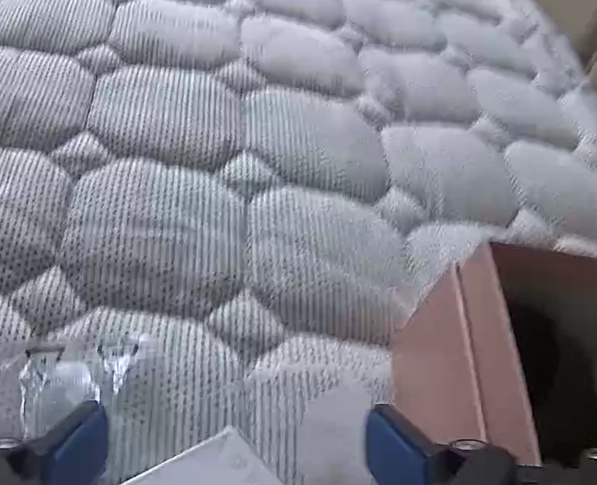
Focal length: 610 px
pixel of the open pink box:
<488, 390>
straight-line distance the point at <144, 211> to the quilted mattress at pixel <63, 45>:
12.4 centimeters.
